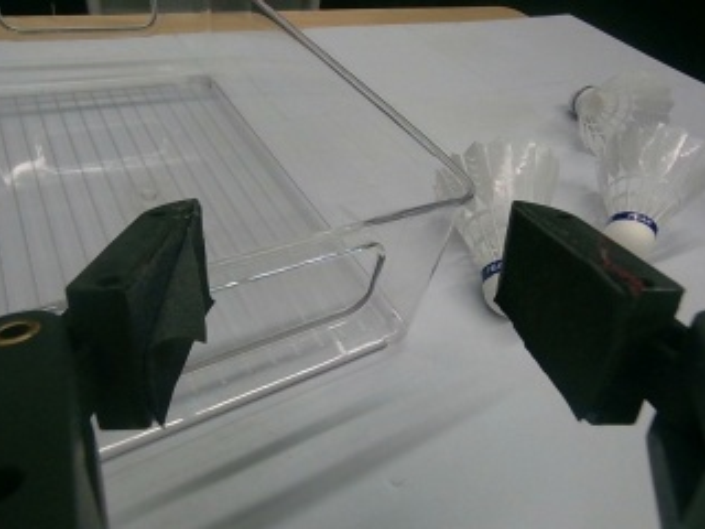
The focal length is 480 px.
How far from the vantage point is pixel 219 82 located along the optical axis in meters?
0.341

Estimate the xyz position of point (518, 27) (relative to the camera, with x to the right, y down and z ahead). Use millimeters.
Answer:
(197, -282, 575)

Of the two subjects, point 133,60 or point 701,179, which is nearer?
point 701,179

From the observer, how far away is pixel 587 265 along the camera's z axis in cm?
8.3

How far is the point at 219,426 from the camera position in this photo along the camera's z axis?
0.161 metres

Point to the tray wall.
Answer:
[349, 144]

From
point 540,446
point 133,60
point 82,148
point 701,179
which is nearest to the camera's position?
point 540,446

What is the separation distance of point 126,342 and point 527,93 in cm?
44.0

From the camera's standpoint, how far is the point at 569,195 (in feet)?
1.050

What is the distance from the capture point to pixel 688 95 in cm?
50.3

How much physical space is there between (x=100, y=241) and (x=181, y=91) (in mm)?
154

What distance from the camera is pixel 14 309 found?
17.7cm

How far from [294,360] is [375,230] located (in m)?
0.073

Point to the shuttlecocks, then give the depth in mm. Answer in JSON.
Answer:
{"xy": [507, 181], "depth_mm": 229}

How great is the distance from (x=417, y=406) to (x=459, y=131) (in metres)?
0.237

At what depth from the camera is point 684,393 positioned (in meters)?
0.071

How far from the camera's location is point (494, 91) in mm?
424

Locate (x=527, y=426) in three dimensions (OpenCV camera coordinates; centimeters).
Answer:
(6.8, 6.3, 18.8)

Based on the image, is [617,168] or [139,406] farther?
[617,168]
